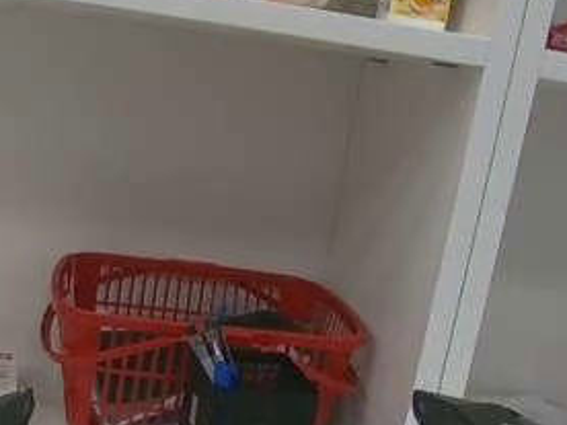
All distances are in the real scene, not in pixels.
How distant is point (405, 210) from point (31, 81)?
34.2cm

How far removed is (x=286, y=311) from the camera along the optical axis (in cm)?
77.1

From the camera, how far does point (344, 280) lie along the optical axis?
0.74 m

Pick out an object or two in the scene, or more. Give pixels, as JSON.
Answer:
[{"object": "red basket", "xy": [196, 319]}]

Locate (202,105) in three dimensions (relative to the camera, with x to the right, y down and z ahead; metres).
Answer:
(-0.076, -0.098, 0.734)

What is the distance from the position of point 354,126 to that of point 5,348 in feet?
1.28

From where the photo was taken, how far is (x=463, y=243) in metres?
0.56

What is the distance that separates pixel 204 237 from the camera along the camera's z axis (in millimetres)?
762

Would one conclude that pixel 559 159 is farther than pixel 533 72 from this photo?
Yes

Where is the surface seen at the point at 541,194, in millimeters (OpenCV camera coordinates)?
(251, -18, 829)

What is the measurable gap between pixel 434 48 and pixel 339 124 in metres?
0.25

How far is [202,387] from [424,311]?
164 millimetres

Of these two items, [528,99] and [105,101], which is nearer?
[528,99]

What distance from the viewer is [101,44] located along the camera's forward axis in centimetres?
70.2

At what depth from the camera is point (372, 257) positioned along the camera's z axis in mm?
679

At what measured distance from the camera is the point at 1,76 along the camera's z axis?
27.04 inches

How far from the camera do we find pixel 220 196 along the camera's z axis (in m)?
0.76
